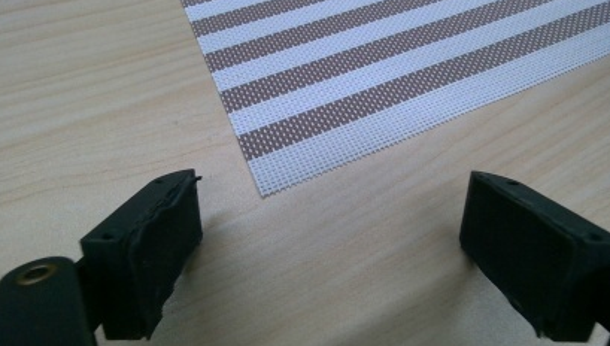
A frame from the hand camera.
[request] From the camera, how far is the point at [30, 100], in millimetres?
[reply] The point at [30, 100] sits 127 mm from the camera.
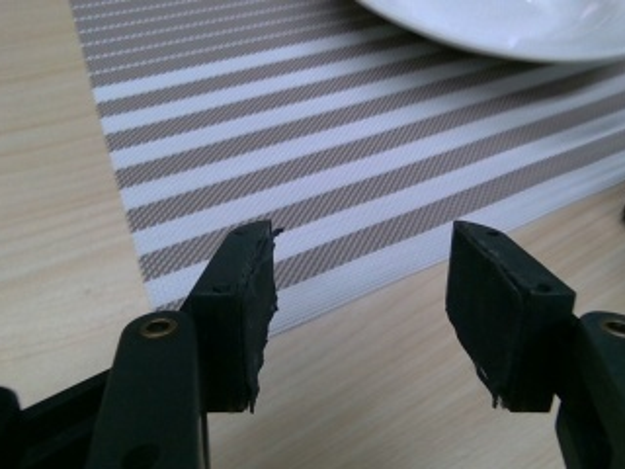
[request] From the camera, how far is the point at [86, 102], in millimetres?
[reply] The point at [86, 102] sits 204 mm from the camera.
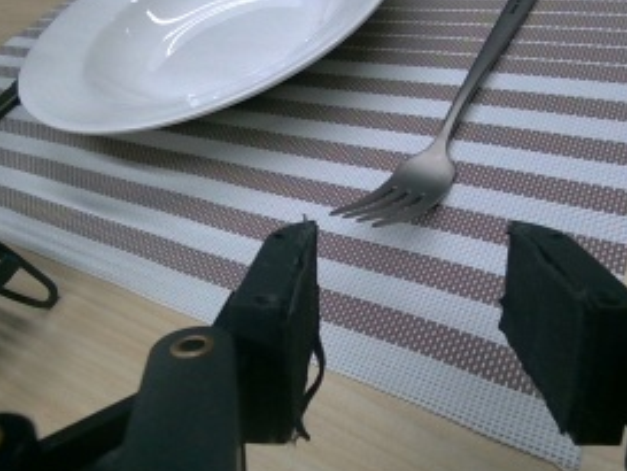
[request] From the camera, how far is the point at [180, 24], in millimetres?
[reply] The point at [180, 24] sits 320 mm from the camera.
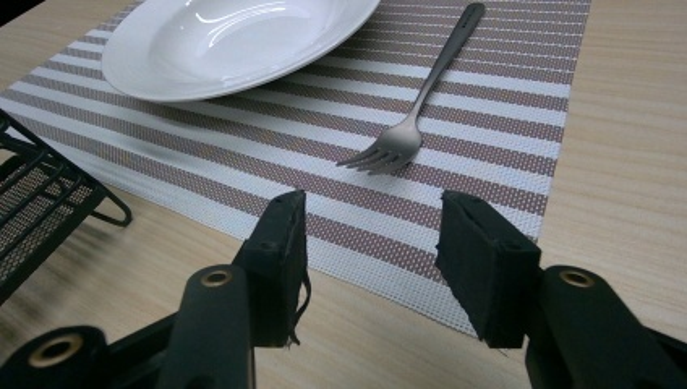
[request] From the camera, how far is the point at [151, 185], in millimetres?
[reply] The point at [151, 185] sits 209 mm from the camera.
